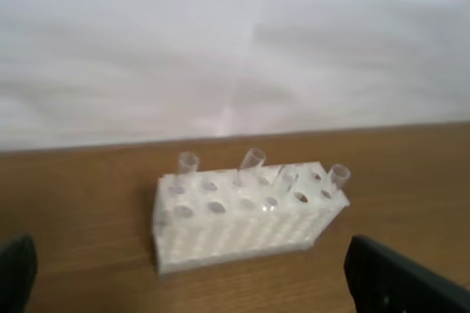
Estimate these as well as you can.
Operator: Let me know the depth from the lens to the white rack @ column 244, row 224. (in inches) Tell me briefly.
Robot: Roughly 11.6 inches from the viewpoint.
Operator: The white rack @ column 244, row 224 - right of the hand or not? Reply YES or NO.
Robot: YES.
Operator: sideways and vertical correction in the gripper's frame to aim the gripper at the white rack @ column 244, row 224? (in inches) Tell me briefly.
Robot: The gripper should go 1.7 inches right and 5.1 inches down.
